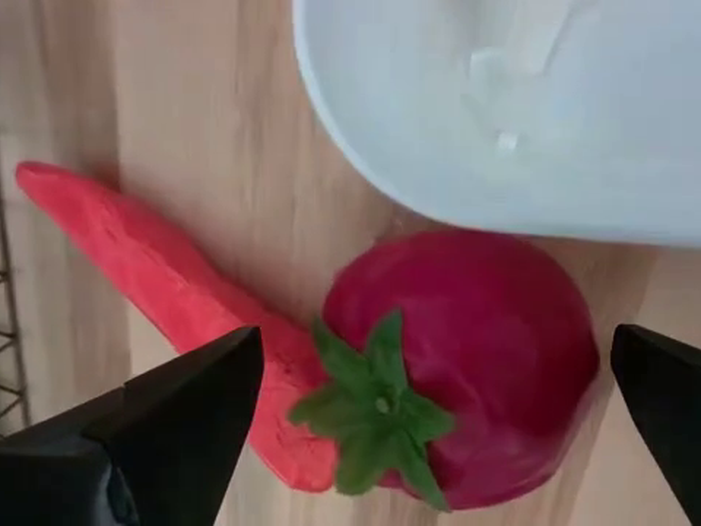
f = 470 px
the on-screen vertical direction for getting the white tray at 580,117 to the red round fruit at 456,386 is down
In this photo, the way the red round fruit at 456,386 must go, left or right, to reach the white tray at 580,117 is right.
